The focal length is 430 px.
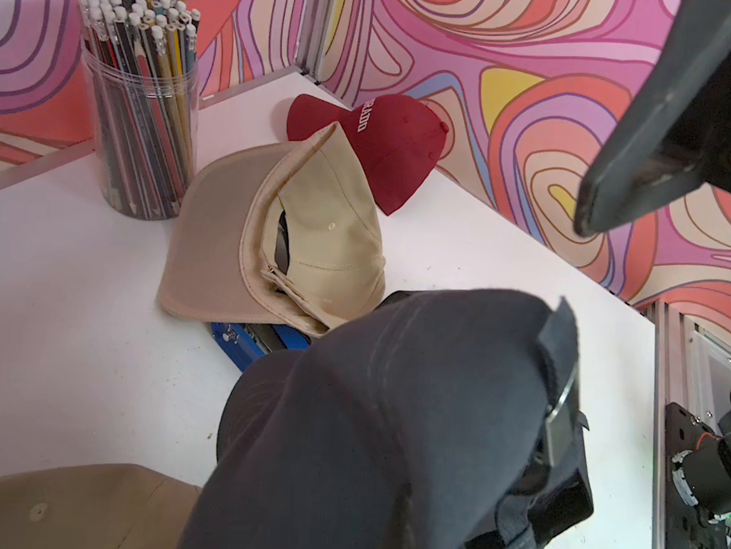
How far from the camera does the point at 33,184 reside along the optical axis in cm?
45.3

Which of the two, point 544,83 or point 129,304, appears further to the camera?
point 544,83

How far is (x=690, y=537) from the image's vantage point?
0.40 meters

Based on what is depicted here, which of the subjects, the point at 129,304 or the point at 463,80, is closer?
the point at 129,304

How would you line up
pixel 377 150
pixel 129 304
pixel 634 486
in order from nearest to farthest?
1. pixel 129 304
2. pixel 634 486
3. pixel 377 150

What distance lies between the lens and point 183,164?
1.438ft

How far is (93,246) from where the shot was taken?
430mm

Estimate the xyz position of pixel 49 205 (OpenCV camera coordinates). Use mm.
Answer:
(-297, -62, 443)

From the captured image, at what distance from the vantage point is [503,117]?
0.66m

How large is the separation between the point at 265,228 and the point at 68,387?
0.619ft

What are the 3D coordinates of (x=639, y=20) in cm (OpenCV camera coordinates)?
(35.0, -30.3, 50.1)

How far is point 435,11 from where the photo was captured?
2.083 ft

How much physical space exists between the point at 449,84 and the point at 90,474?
643 millimetres

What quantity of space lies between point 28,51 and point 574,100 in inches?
24.99

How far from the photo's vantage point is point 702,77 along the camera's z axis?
92mm

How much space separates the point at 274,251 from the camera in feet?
1.41

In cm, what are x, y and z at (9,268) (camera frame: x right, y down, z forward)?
(-29.5, -0.5, 39.6)

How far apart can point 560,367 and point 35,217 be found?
489mm

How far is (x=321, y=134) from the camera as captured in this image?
438 millimetres

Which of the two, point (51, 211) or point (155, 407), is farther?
point (51, 211)

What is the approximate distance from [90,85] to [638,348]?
693 mm

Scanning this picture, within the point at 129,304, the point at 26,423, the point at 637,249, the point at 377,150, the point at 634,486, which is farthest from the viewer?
the point at 637,249

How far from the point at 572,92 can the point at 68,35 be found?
60.3 cm
